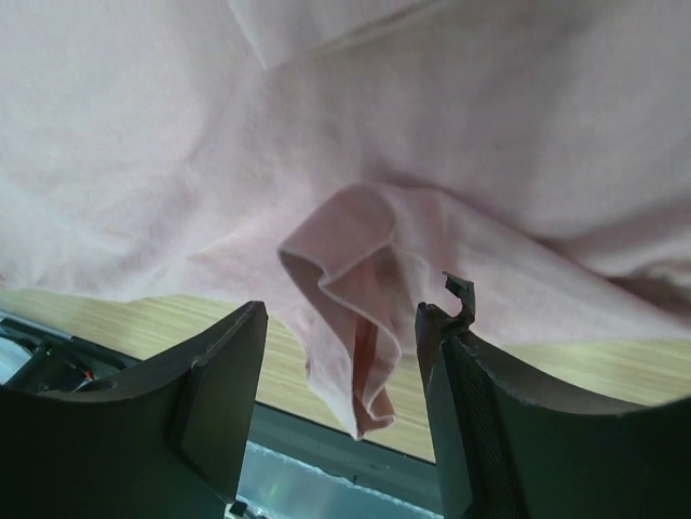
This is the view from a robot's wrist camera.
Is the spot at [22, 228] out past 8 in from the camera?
yes
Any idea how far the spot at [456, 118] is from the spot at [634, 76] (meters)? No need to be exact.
0.05
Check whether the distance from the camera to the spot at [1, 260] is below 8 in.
no
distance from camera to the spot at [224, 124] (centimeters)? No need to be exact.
17
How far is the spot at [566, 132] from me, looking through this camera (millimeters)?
121
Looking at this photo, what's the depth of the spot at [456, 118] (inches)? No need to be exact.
5
